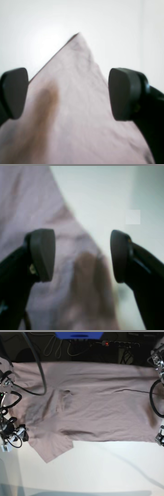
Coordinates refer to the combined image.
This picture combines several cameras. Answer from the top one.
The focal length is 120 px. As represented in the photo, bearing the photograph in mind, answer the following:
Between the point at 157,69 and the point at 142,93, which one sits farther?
the point at 157,69

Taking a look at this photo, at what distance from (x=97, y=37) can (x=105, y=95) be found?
0.357ft

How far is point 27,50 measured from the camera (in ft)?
0.543

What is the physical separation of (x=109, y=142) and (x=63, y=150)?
98 mm

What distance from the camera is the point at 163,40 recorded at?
34.7 centimetres

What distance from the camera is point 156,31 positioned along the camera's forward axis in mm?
329

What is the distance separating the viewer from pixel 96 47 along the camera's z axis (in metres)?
0.230

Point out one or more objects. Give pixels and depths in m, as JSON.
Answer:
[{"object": "shirt", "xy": [76, 91], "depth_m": 0.209}]

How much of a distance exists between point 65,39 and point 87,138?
6.83 inches

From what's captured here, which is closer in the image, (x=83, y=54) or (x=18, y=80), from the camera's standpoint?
(x=18, y=80)

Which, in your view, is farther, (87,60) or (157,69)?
(157,69)

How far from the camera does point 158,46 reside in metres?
0.337

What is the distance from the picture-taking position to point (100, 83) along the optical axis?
23.6 cm

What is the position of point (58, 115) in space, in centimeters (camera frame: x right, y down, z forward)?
(-3.8, 5.2, 19.2)

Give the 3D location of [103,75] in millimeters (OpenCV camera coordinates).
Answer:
(39, -11, 240)

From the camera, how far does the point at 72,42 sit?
0.667 feet

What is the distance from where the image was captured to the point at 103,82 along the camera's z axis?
240 mm

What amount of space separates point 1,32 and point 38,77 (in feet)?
0.242
